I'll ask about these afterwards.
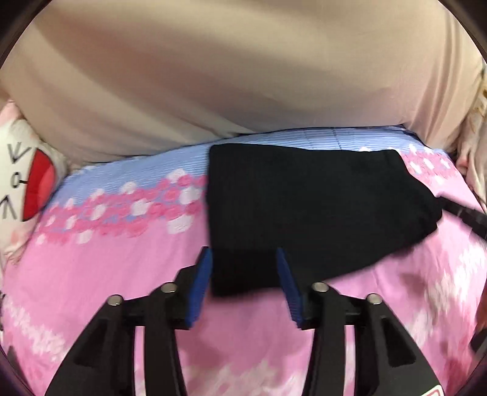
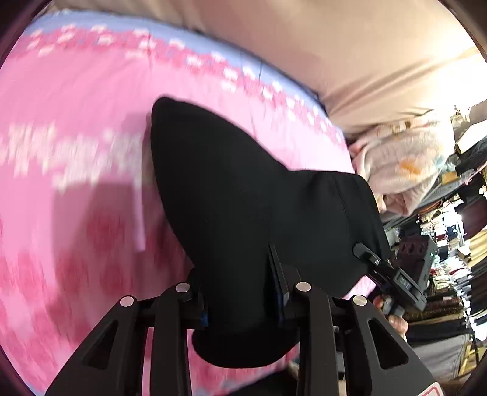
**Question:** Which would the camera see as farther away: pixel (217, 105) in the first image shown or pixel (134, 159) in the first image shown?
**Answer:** Pixel (134, 159) in the first image shown

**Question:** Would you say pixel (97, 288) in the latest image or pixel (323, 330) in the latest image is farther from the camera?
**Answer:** Pixel (97, 288) in the latest image

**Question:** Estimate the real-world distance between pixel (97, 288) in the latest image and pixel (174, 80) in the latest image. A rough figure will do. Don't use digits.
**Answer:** Twenty-seven centimetres

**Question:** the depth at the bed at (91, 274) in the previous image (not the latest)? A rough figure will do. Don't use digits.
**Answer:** Eighteen centimetres

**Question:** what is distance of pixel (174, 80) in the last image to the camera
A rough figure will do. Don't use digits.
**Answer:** Twenty-two centimetres

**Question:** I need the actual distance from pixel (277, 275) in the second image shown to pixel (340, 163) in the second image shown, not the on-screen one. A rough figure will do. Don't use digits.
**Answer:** Fifty-five centimetres

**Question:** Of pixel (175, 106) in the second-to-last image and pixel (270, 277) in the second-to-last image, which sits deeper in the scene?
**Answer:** Pixel (175, 106) in the second-to-last image

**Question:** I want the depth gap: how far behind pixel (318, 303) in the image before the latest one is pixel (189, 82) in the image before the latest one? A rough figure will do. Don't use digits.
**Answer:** Fourteen centimetres

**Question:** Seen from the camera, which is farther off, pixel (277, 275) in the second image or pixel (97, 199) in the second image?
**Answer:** Pixel (97, 199) in the second image

